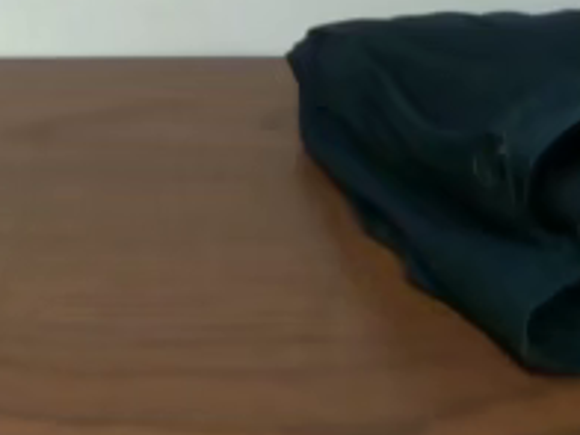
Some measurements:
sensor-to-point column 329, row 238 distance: 446 mm.
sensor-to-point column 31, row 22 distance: 604 mm.
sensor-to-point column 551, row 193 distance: 377 mm.
